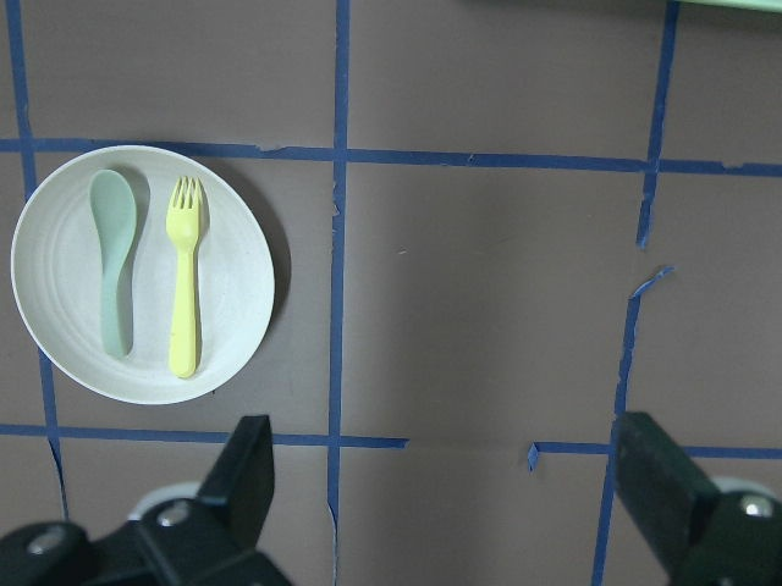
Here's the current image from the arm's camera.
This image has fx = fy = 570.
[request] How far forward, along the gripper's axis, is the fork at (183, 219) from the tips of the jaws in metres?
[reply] 0.274 metres.
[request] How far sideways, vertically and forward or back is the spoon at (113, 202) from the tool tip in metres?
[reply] 0.231 metres to the left / 0.049 metres up / 0.274 metres forward.
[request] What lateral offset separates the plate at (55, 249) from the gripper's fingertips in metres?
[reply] 0.285 metres to the left.
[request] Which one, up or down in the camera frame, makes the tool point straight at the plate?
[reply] Up.
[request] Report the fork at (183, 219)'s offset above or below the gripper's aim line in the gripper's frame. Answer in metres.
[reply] 0.036 metres up.
